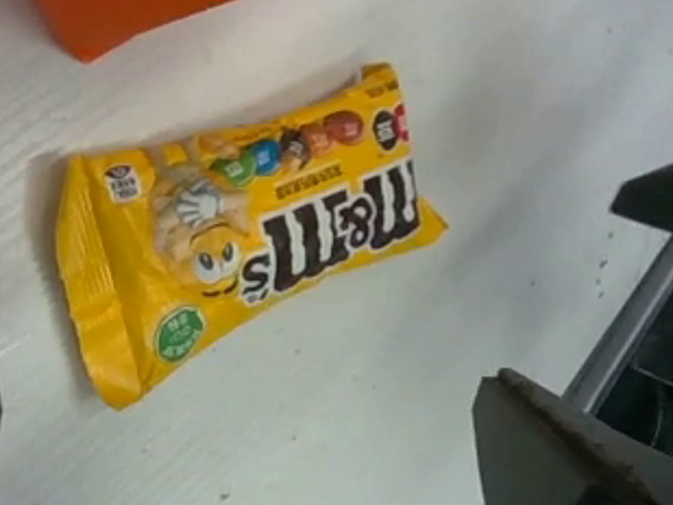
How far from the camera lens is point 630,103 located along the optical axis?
437 millimetres

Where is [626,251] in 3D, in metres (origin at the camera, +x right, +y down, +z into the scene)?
(0.148, 0.000, 0.448)

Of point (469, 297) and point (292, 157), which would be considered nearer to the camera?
point (292, 157)

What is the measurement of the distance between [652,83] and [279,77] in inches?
10.48

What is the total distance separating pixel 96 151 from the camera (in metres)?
0.21

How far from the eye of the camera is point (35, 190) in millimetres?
203

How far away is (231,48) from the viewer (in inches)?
9.66

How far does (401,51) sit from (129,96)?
4.56 inches

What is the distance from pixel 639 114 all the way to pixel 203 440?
0.30 meters

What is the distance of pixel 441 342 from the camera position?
0.34 m

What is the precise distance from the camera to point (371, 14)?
289 mm

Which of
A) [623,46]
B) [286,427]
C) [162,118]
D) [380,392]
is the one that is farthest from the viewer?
[623,46]

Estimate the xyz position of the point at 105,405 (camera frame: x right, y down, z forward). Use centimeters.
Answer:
(-6.2, 4.1, 22.2)

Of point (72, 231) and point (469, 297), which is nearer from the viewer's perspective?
point (72, 231)

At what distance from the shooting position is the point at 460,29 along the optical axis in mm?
327

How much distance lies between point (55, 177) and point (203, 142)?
0.134 ft

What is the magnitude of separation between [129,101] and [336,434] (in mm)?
137

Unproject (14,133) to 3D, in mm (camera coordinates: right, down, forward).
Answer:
(-77, -28, 197)

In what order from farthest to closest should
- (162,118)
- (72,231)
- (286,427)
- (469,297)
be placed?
(469,297) → (286,427) → (162,118) → (72,231)

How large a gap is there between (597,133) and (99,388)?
0.29 meters

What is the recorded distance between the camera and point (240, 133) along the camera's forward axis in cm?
23.4

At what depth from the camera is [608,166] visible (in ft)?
1.40

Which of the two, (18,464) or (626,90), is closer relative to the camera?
(18,464)
